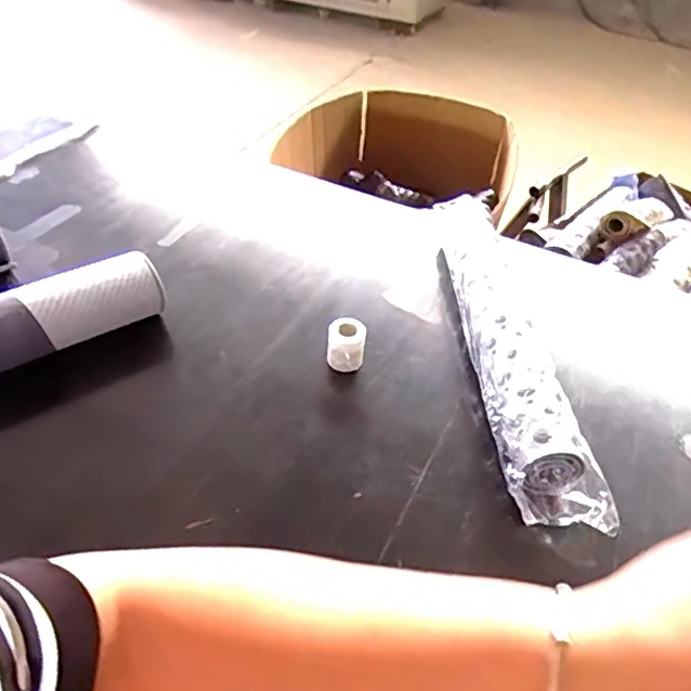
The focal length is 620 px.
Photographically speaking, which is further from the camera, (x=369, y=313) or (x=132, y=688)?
(x=369, y=313)

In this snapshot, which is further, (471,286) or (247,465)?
(471,286)

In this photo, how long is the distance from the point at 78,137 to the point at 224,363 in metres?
0.819

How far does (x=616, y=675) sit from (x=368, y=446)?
0.591 meters

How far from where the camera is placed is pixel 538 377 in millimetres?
851

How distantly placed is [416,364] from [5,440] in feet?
2.114

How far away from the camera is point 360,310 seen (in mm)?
1082

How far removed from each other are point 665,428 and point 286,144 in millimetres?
1241

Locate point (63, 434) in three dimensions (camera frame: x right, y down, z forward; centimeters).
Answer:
(-42.9, 13.6, 94.0)

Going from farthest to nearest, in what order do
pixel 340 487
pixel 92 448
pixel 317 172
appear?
pixel 317 172, pixel 92 448, pixel 340 487

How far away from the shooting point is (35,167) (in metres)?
1.209

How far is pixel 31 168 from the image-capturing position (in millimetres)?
1206

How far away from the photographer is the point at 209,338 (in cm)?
100.6

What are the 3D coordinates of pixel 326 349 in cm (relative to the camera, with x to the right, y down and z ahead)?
(-2.9, 0.6, 95.4)

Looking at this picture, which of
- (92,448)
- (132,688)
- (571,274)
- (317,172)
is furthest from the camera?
(317,172)

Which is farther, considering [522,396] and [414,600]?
[522,396]

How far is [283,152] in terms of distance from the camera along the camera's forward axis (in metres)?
1.720

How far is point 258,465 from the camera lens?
0.812 metres

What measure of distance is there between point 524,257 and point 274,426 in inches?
22.41

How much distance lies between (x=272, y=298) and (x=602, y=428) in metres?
0.572

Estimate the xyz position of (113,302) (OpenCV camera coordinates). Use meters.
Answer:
(-0.348, -0.064, 0.925)

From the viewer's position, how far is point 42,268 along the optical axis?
1.114 m

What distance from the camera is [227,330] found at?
3.324ft
